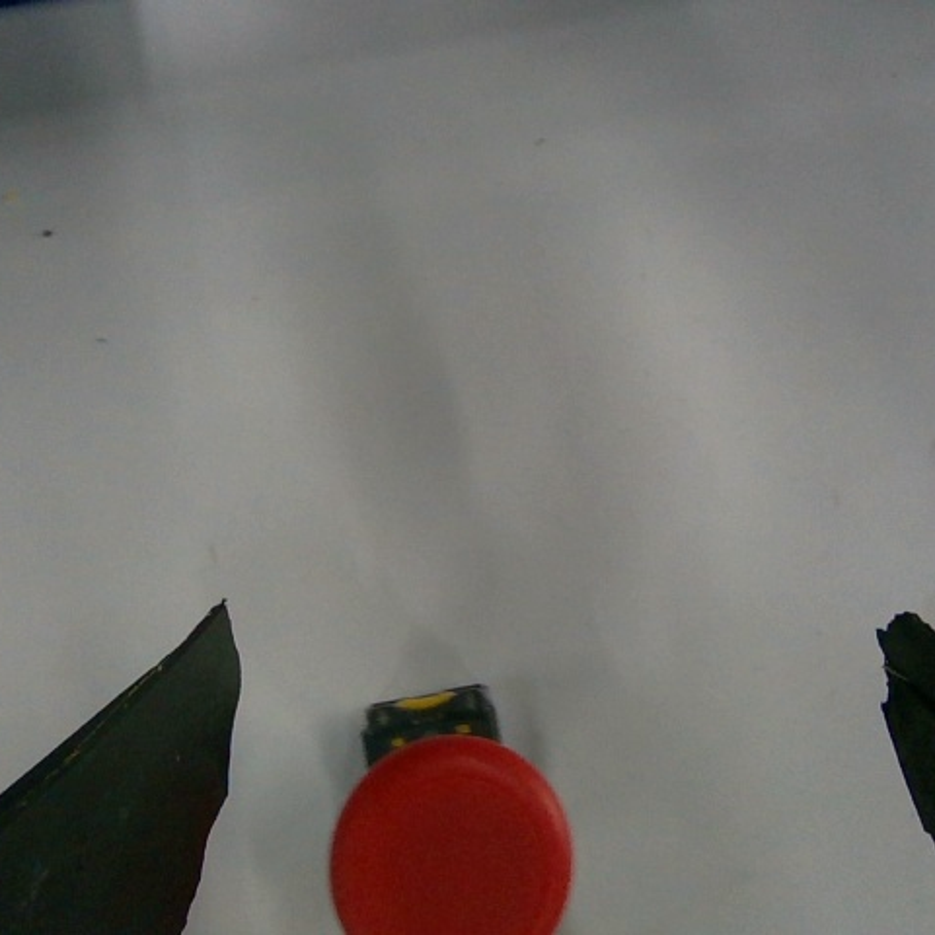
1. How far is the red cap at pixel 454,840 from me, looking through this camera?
119mm
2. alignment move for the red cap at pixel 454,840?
Left: 14mm, then down: 37mm
